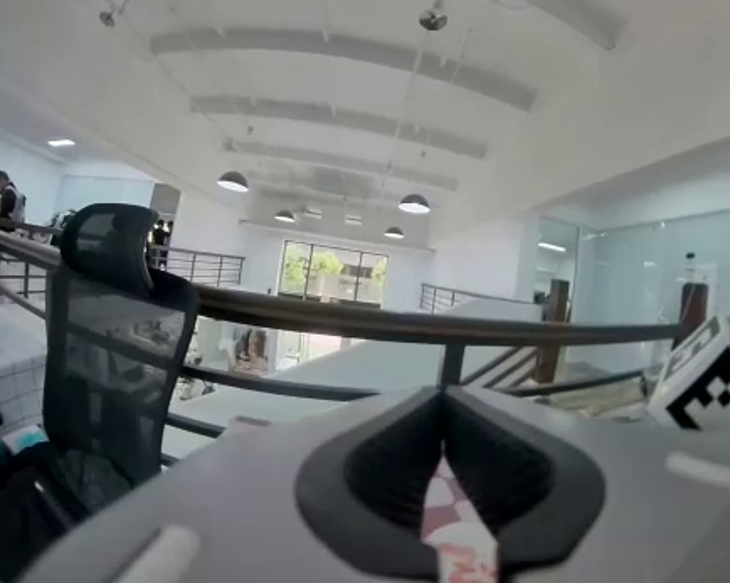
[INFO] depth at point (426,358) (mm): 2056
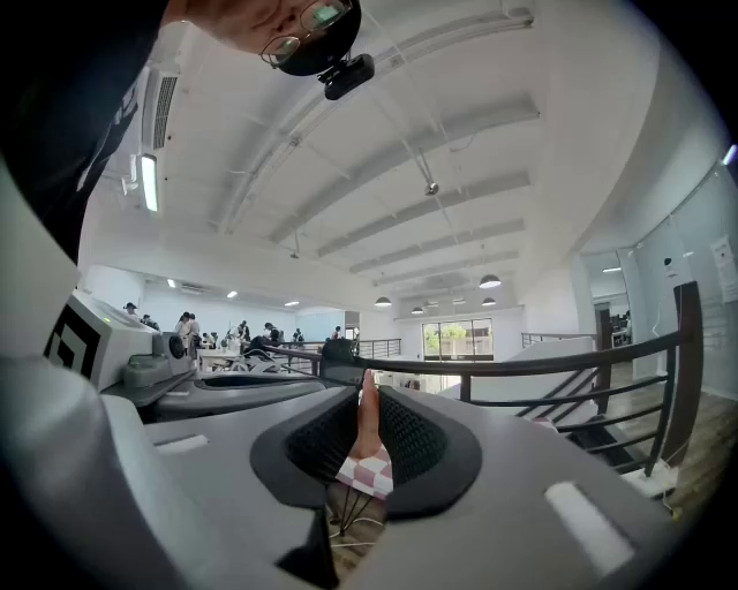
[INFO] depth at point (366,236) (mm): 4106
